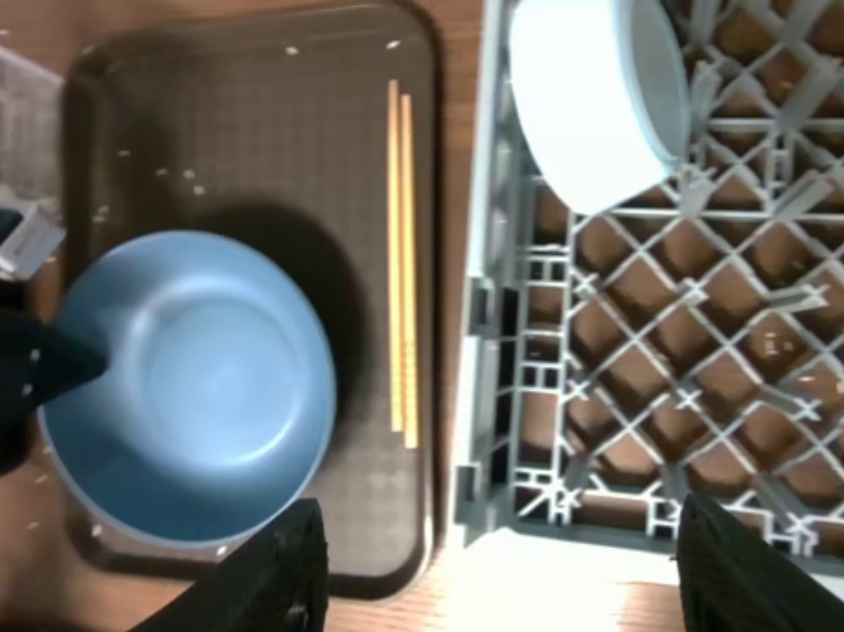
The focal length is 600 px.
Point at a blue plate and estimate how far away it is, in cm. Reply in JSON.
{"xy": [188, 440], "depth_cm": 43.1}
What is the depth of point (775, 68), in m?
0.351
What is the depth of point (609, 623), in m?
0.379
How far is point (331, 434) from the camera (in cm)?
41.5
